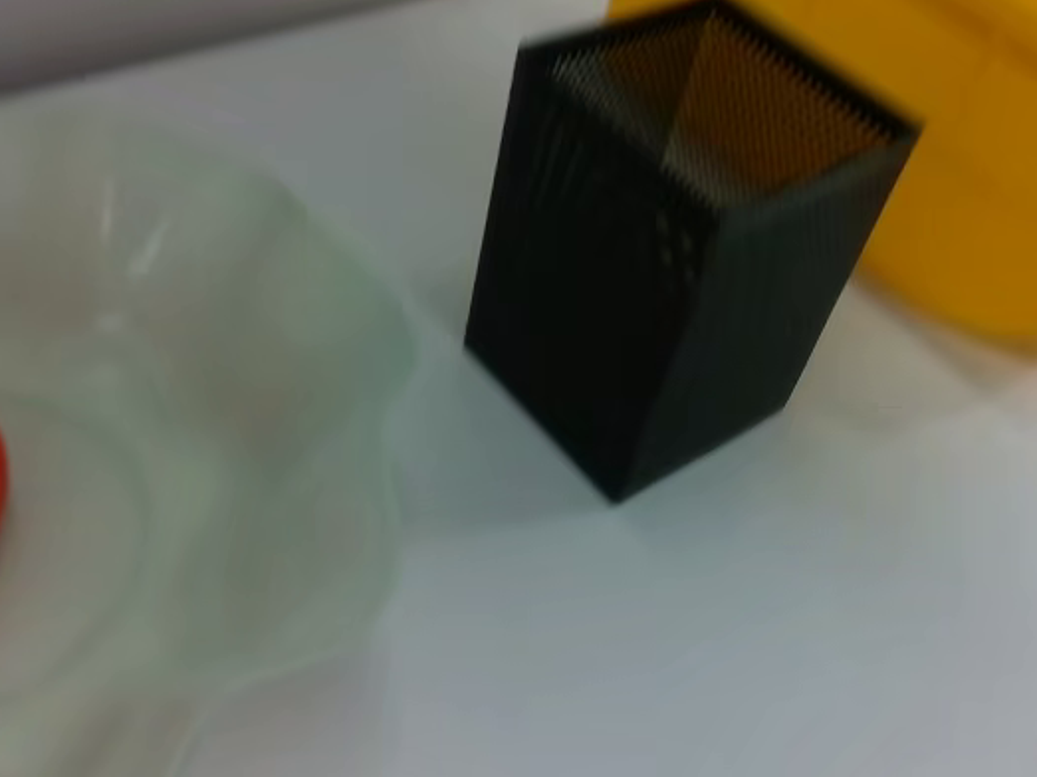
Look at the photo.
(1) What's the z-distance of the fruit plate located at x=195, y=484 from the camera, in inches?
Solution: 12.3 in
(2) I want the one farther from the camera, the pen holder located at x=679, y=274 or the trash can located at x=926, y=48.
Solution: The trash can
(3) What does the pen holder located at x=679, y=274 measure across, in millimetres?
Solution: 102 mm
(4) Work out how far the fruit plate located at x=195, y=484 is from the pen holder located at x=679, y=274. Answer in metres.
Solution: 0.136 m
